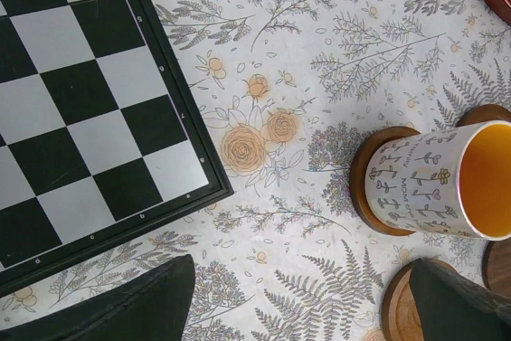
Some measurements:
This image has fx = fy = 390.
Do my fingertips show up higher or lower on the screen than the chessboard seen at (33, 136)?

Lower

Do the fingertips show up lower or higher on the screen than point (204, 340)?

Higher

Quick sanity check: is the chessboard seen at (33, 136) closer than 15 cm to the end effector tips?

No

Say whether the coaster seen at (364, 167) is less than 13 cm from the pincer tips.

No

